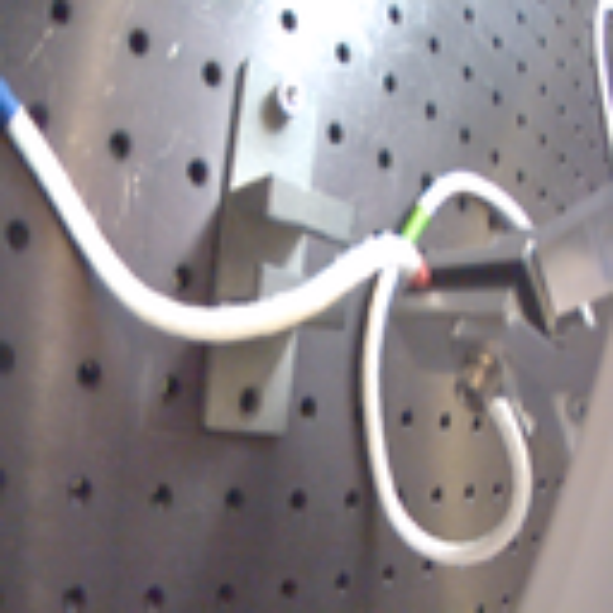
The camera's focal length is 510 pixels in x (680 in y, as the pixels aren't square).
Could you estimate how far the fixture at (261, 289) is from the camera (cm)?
Looks like 12.6 cm.
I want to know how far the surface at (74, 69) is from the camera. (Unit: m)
0.121 m.
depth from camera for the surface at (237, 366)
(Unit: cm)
Roughly 14.8 cm.
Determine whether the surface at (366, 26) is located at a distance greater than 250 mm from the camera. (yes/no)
no
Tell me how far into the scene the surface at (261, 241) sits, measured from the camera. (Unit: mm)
It's 151 mm away.
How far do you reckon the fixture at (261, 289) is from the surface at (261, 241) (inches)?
It comes to 1.1 in.
